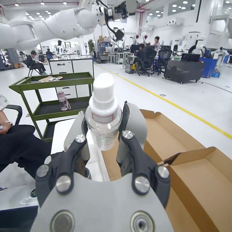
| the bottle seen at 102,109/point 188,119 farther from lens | Point 188,119 |
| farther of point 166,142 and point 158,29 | Point 158,29 |
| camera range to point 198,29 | 441 centimeters |
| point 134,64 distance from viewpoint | 435 centimeters |
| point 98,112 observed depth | 9 centimeters |
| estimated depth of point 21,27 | 36 centimeters |
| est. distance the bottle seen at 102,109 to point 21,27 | 60 centimeters |
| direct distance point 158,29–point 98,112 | 800 centimeters |
